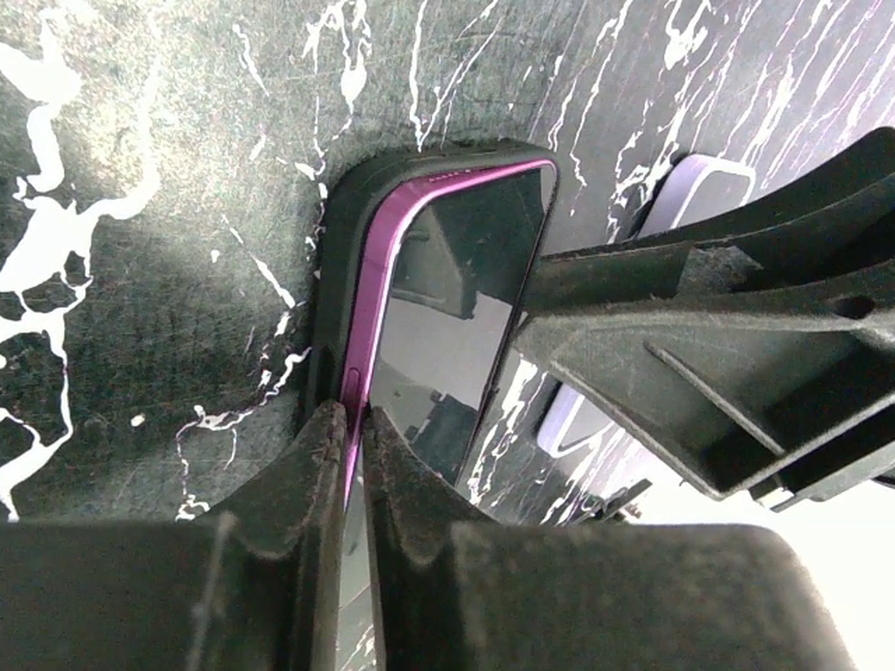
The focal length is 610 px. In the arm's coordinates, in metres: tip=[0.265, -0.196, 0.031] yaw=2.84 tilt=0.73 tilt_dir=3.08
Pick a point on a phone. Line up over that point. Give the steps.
Phone: at (432, 215)
Where the gripper would land: (317, 382)
Gap right in the image ≈ 0.021 m
Gap up in the image ≈ 0.048 m
Image right, in the arm's axes = (cos(yaw), sin(yaw)) = (cos(2.84), sin(2.84)) = (-0.955, 0.297)
Image up, in the arm's axes = (-sin(yaw), cos(yaw)) = (-0.297, -0.955)
Move = gap right · image right + gap up · image up = 0.021 · (-0.955, 0.297) + 0.048 · (-0.297, -0.955) = (-0.034, -0.040) m
New position = tip + move = (0.265, -0.196) + (-0.034, -0.040) = (0.231, -0.236) m
Length of the move = √((-0.034)² + (-0.040)²) = 0.052 m
Already lined up (within 0.02 m)? 0.052 ≥ 0.02, so no
